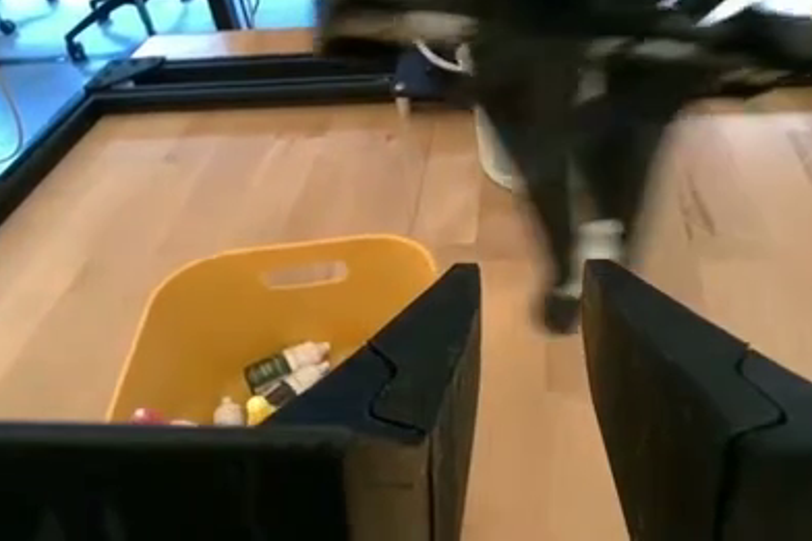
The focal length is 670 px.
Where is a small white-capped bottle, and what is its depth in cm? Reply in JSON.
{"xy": [309, 353], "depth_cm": 38.2}
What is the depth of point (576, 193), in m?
0.22
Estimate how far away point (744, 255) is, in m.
0.43
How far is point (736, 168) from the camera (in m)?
0.51
